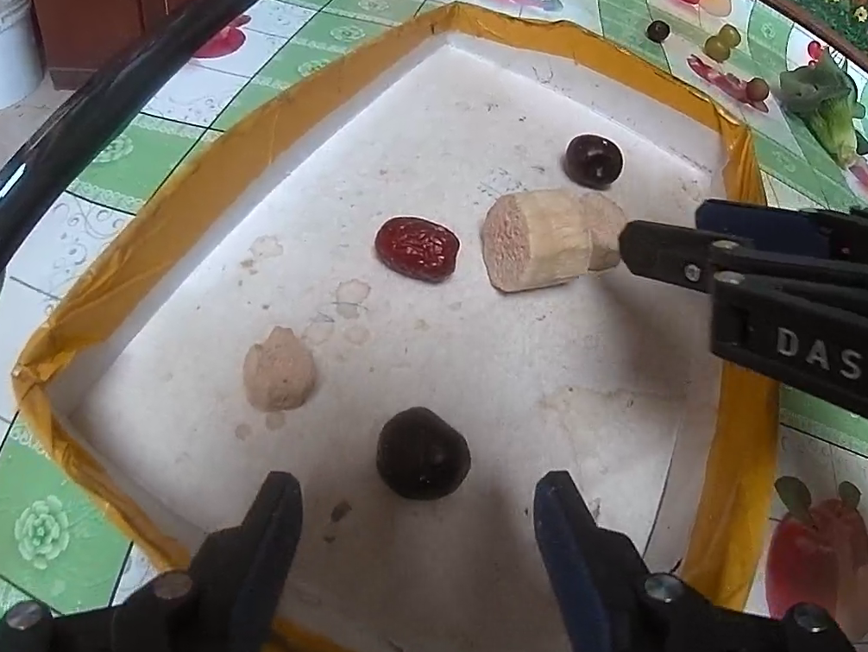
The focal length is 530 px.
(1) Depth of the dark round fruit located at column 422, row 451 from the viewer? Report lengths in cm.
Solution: About 13.7 centimetres.
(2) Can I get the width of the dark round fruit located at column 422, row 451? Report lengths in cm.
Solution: About 2.7 centimetres.
